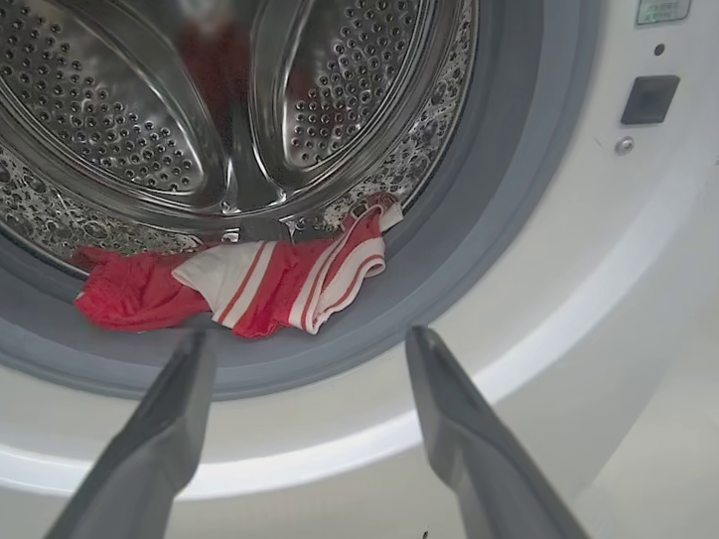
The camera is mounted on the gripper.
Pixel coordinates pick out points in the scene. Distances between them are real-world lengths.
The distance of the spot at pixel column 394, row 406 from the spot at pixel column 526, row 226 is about 13.6 centimeters.
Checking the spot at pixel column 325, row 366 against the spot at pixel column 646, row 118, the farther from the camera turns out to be the spot at pixel column 325, row 366.
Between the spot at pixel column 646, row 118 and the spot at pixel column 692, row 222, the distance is 6.5 centimeters.
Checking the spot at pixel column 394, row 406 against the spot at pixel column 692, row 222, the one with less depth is the spot at pixel column 692, row 222.
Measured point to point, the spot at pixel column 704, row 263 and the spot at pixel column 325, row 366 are 21.9 centimeters apart.
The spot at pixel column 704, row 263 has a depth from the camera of 28.6 centimeters.
